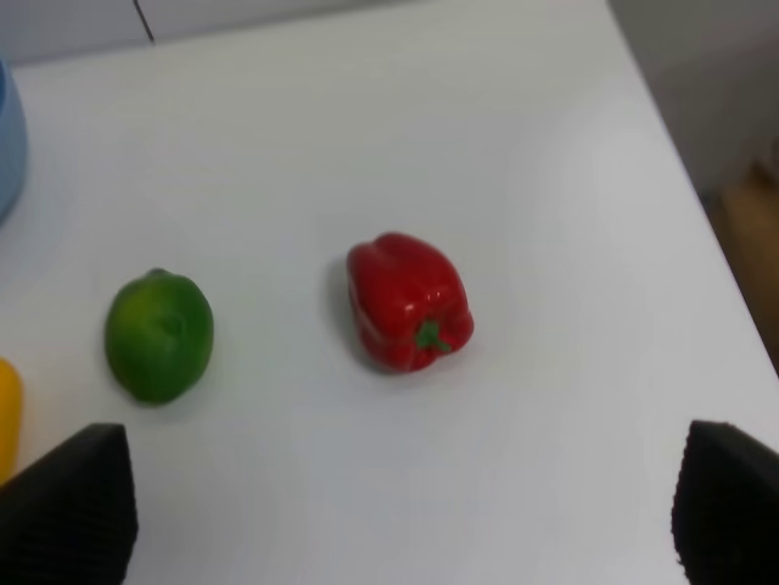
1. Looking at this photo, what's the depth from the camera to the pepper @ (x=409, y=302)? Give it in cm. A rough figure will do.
43 cm
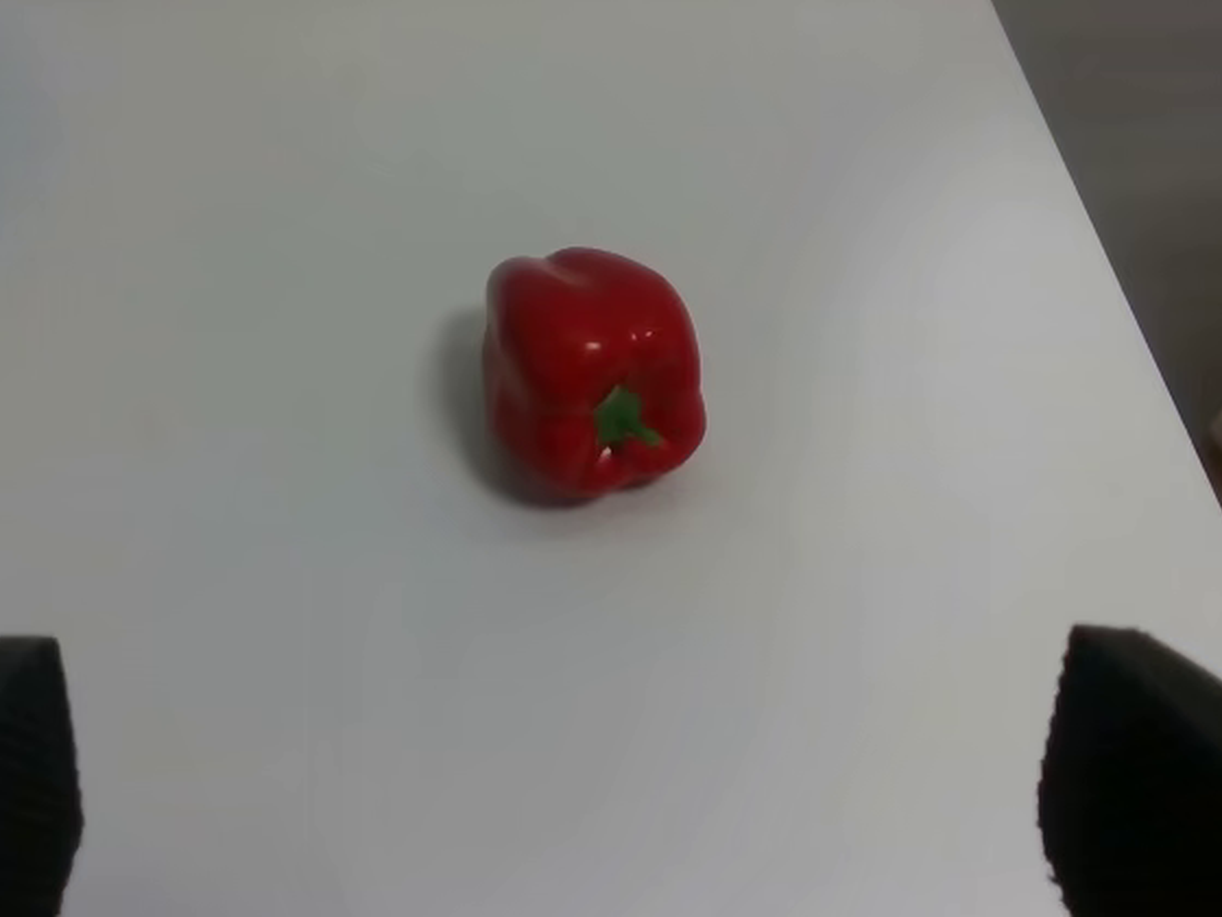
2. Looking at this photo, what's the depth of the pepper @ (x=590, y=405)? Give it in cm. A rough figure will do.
43 cm
